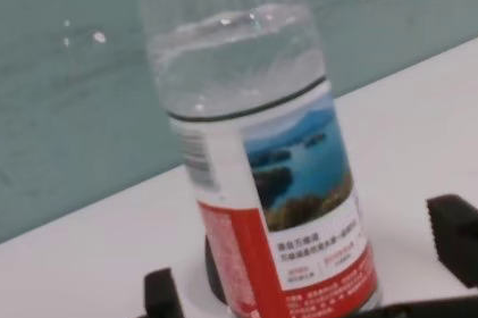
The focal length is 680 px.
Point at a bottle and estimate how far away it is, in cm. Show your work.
Position in the image: (233, 43)
Edge pixels: (162, 103), (322, 56)
Size in the image = sqrt((322 - 162)**2 + (103 - 56)**2) = 167 px
Real size ~ 6.1 cm
Depth = focal length * real size / size in the image = 680 * 6.1 / 167 = 24.8 cm
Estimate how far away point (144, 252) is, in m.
0.45
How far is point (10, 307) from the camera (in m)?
0.43
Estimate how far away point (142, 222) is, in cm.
49.0
